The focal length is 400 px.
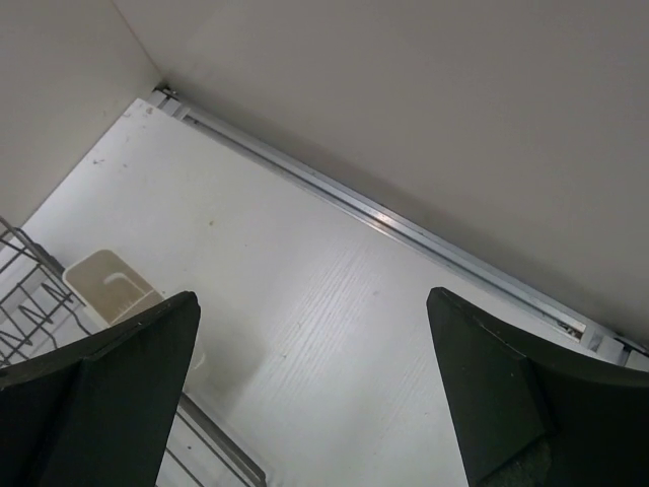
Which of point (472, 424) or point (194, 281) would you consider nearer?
point (472, 424)

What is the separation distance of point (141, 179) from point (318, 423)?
37.6 cm

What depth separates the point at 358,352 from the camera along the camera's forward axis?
42.8 centimetres

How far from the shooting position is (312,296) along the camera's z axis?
45.2 centimetres

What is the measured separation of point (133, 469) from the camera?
10.0 centimetres

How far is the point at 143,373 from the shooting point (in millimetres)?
105

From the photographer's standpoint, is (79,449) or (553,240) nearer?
(79,449)

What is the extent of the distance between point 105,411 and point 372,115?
1.128 ft

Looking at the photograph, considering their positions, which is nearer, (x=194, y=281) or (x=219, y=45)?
(x=219, y=45)

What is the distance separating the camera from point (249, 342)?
441 mm

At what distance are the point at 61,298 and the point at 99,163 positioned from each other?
0.607ft

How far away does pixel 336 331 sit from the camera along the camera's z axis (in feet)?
1.435

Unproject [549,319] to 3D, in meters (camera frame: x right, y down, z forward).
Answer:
(0.245, 0.080, 0.437)

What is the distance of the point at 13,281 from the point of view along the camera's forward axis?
49.1 centimetres

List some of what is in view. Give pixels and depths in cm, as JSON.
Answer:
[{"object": "dish rack", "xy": [22, 266], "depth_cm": 49.7}]

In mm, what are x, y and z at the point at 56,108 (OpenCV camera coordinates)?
(-326, -167, 478)

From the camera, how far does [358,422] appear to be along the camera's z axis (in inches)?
15.95

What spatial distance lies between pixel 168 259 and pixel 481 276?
369mm
